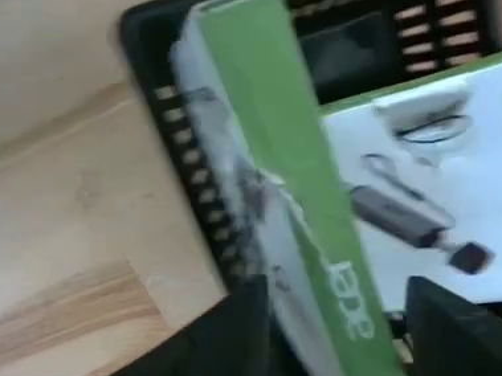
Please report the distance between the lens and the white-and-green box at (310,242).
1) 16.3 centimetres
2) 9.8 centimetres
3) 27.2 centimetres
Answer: 2
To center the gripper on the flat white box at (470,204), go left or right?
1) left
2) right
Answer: 2
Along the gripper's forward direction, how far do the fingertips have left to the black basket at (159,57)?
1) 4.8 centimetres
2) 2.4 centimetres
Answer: 2
